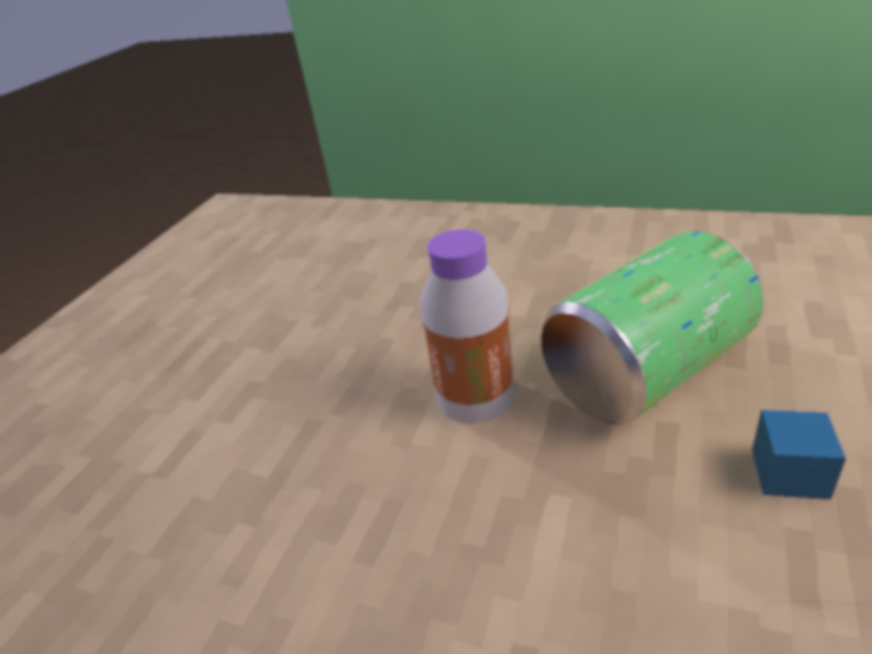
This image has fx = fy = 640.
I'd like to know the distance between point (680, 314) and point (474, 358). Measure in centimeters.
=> 10.9
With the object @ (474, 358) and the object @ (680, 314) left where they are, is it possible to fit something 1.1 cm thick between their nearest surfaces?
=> yes
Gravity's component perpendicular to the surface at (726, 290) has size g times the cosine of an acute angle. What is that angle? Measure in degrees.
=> 50
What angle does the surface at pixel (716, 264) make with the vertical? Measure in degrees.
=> 63
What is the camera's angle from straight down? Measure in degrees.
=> 54
